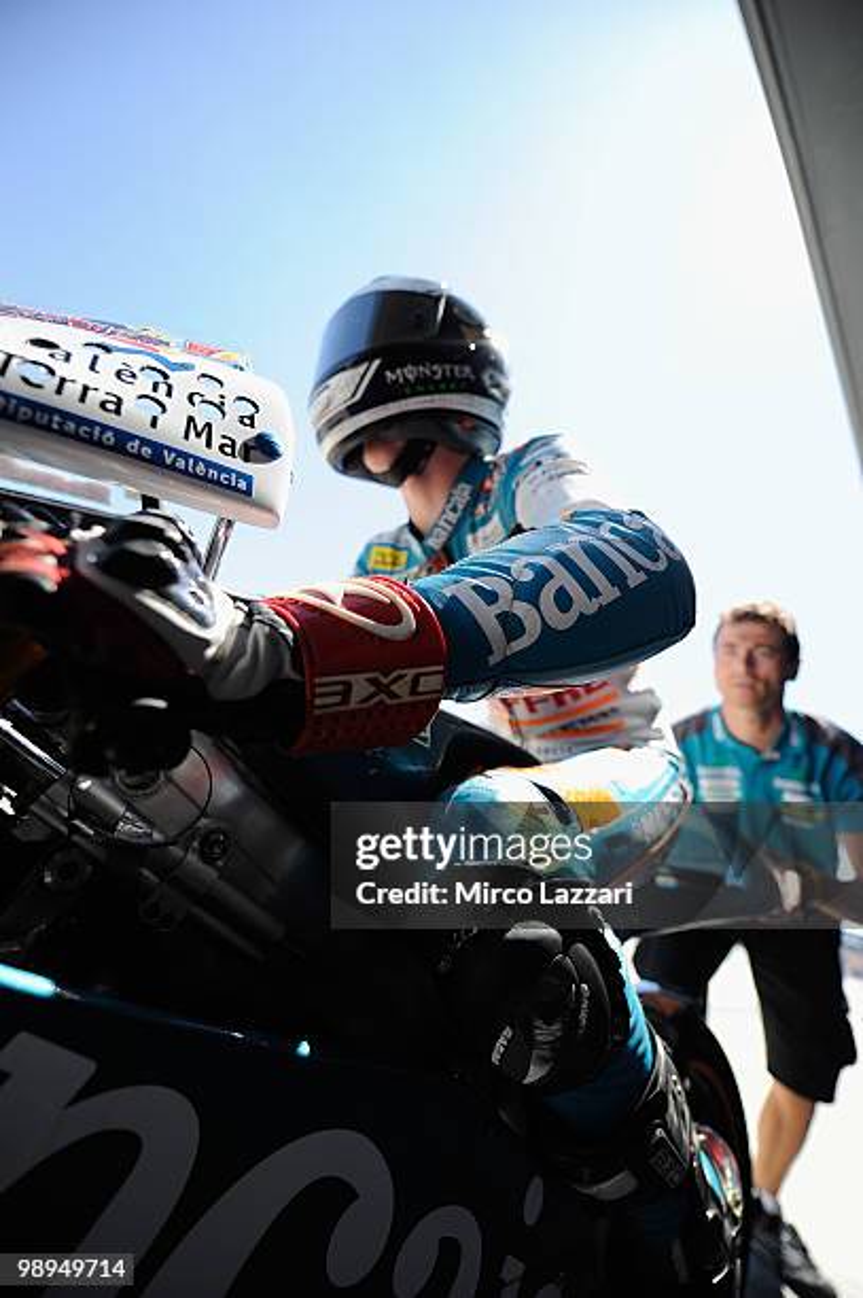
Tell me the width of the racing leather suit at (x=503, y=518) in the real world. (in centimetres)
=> approx. 42 centimetres
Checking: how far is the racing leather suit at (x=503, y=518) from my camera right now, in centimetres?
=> approx. 147 centimetres
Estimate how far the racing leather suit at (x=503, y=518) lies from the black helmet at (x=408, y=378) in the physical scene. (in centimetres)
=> approx. 30 centimetres
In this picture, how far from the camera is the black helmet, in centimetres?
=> approx. 163 centimetres
